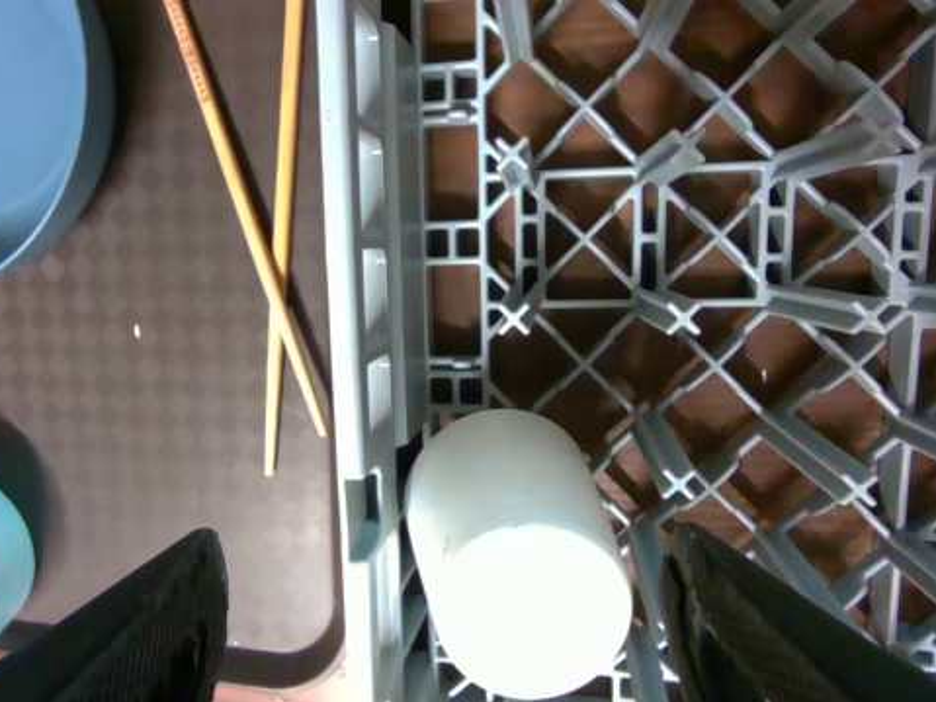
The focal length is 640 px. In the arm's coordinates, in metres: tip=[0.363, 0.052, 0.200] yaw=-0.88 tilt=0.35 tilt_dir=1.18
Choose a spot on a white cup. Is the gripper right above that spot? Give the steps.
White cup: at (510, 536)
Where the gripper would land: (511, 374)
Error right in the image ~ 0.007 m
Error up in the image ~ -0.028 m
Image right, in the arm's axes = (cos(yaw), sin(yaw)) = (cos(-0.88), sin(-0.88)) = (0.637, -0.771)
Image up, in the arm's axes = (-sin(yaw), cos(yaw)) = (0.771, 0.637)
Move = error right * image right + error up * image up = 0.007 * (0.637, -0.771) + (-0.028) * (0.771, 0.637) = (-0.017, -0.023) m
New position = tip + move = (0.363, 0.052) + (-0.017, -0.023) = (0.346, 0.029) m
Length of the move = sqrt((-0.017)**2 + (-0.023)**2) = 0.029 m
Lined up (within 0.02 m)? 0.029 >= 0.02, so no
